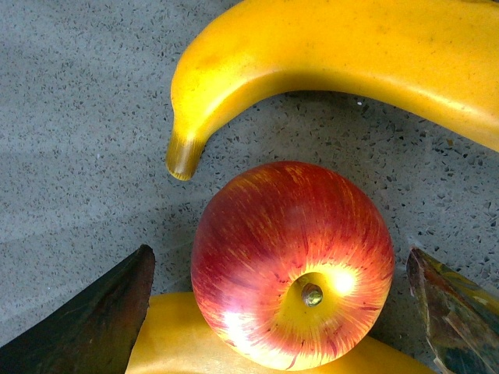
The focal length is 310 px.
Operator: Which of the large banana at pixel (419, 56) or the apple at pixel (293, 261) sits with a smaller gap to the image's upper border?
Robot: The large banana.
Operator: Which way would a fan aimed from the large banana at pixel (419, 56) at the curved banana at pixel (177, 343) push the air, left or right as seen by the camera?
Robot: Left.
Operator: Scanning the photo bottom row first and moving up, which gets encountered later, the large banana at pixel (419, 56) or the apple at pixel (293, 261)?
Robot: The large banana.
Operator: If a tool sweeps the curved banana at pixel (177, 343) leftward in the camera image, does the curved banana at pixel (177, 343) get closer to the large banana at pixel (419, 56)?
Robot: No.
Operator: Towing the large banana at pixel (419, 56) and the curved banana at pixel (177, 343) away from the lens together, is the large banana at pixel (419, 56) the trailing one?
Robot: Yes.
